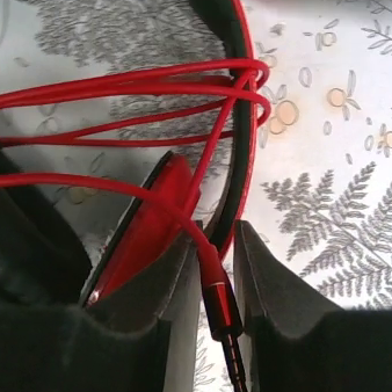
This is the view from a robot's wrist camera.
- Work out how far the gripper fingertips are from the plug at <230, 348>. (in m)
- About 0.039 metres from the plug at <230, 348>.
